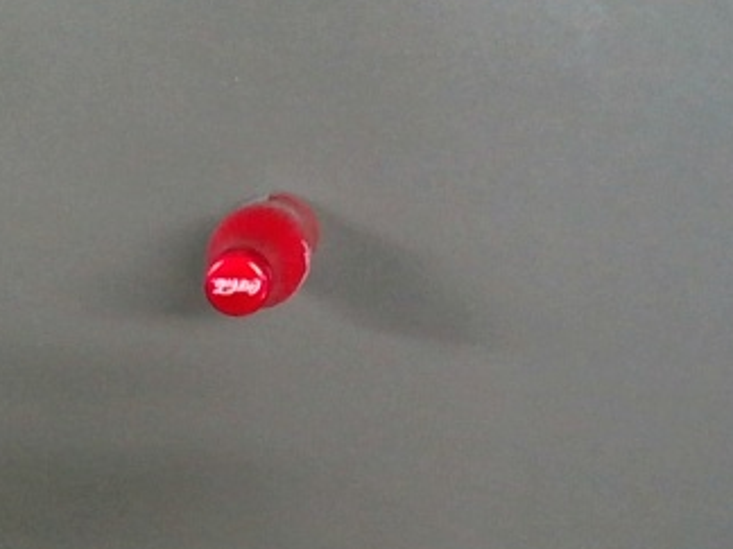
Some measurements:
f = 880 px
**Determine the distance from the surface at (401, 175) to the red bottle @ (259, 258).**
7.7 inches

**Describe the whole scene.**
A camera looks down on a plain grey surface that is almost empty. A single red bottle stands on it, left of the middle, with white lettering on its cap. Soft shadows fall on the surface around it.

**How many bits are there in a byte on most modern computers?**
Eight bits

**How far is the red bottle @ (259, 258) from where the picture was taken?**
14.8 inches

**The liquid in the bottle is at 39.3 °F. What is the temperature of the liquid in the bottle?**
39.3 °F

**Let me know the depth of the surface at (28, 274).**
21.9 inches

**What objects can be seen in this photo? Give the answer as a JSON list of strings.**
["red bottle with a red cap", "grey surface"]

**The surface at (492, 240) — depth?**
22.0 inches

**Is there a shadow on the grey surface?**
Yes, there are soft shadows on the surface.

